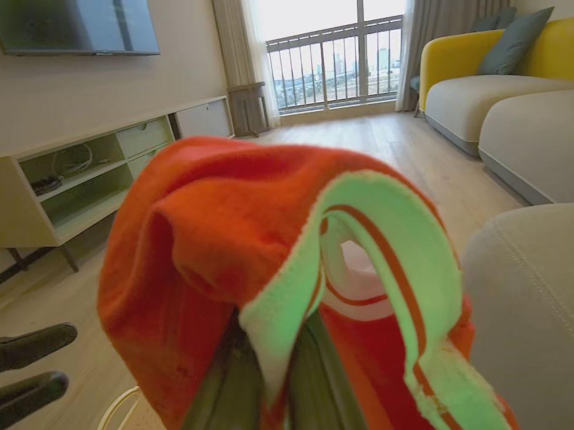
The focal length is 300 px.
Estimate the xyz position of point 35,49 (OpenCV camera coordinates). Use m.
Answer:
(-1.229, -0.814, 1.353)

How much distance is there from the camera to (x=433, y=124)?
253.3cm

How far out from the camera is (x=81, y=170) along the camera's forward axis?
1413 mm

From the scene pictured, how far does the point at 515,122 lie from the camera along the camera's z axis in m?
1.22

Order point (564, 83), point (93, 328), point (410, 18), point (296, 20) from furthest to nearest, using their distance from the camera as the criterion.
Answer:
point (296, 20)
point (410, 18)
point (564, 83)
point (93, 328)

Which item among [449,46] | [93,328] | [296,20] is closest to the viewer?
[93,328]

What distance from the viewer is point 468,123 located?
1.72 meters

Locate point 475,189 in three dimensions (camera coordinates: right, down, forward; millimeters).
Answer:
(874, -117, 1410)

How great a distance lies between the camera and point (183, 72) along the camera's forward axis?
2.74 m

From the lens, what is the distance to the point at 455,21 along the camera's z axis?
11.003 ft

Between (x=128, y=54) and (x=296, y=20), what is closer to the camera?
(x=128, y=54)

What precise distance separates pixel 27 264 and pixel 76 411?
1083 mm

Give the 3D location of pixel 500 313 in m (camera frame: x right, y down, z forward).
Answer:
(0.269, 0.125, 0.380)

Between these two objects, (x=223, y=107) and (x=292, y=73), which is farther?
(x=292, y=73)

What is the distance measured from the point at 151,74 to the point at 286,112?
2.17 m

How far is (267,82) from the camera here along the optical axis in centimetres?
375.0

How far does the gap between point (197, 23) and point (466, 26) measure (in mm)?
2965

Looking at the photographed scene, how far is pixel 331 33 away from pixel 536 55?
240.2 centimetres

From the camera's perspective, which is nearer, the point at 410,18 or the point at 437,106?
the point at 437,106

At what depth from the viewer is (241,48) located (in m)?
3.44

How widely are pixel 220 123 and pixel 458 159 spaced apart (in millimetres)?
1884

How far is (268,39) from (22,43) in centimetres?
318.2

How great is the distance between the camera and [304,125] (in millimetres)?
3867
